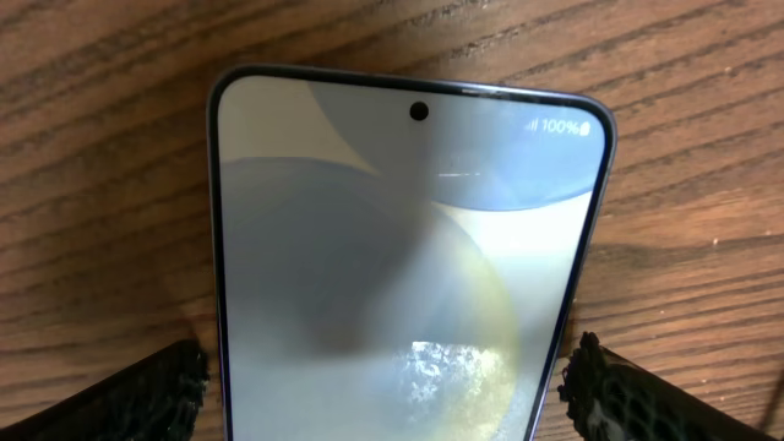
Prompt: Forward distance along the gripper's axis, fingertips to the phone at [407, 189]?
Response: 0.9 centimetres

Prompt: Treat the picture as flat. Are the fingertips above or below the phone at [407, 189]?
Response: below

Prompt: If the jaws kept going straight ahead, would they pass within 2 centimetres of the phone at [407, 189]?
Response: no

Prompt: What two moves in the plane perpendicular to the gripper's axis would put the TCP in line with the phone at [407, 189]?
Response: right: 0.4 centimetres / up: 4.1 centimetres

